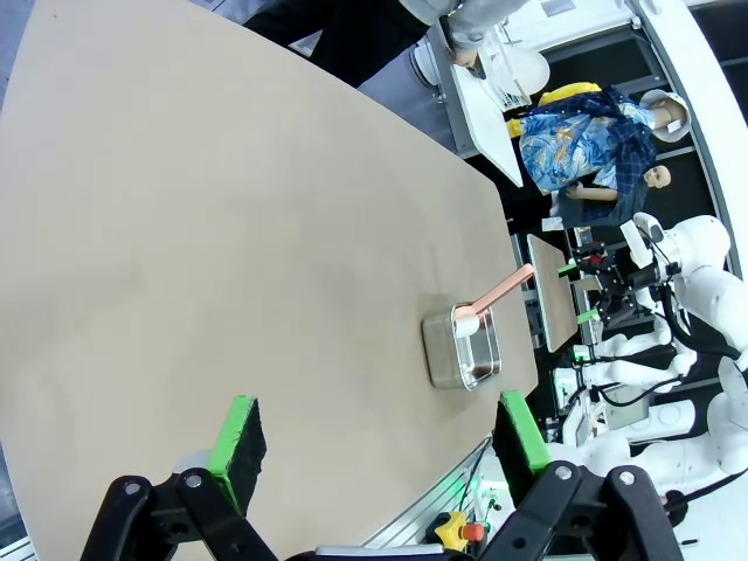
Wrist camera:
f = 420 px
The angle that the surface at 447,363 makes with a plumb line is 5 deg.
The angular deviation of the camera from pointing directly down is 58 deg.
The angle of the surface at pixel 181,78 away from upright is 90 deg.
